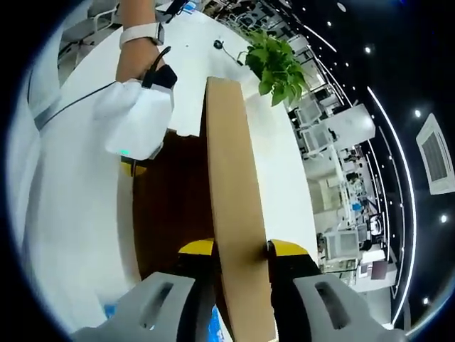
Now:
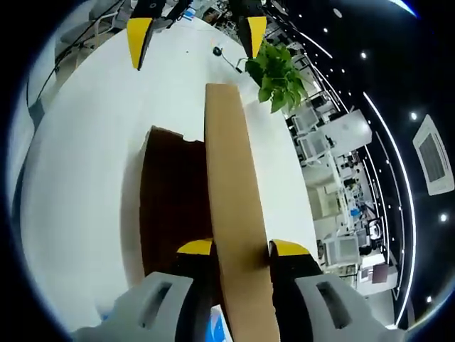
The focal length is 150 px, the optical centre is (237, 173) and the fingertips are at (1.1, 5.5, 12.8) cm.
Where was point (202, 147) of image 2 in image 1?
[202, 144]
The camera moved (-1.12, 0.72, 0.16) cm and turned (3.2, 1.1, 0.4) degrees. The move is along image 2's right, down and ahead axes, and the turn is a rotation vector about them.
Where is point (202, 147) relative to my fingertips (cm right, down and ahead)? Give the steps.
Match in image 1: (202, 144)
Lens distortion: small
Without the rotation = (202, 144) rotated by (-3.2, -1.1, -0.4) degrees = (199, 153)
Shift in y = 153 − 147 = 6 px, too small to triangulate
Depth by eye ≈ 27.2 cm
Right of the camera ≈ -6.5 cm
Down from the camera ≈ -4.7 cm
Offset = (right, down, depth) − fingertips = (-6.5, -4.7, 27.2) − (1.1, 5.5, 12.8) = (-7.6, -10.2, 14.4) cm
Between the fingers? no
